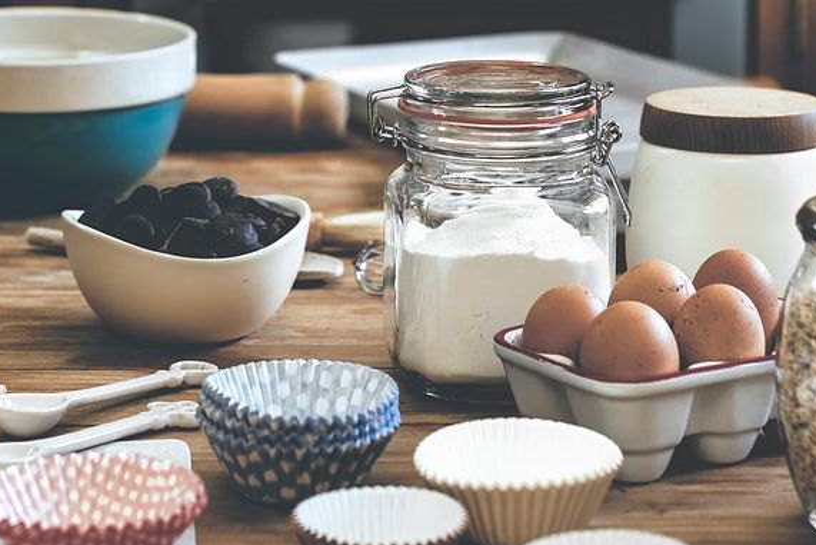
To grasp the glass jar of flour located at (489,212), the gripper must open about 0.11m.
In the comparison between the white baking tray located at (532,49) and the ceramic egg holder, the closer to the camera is the ceramic egg holder.
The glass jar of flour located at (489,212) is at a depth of 1.15m.
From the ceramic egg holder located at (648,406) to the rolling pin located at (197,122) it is 0.72m.
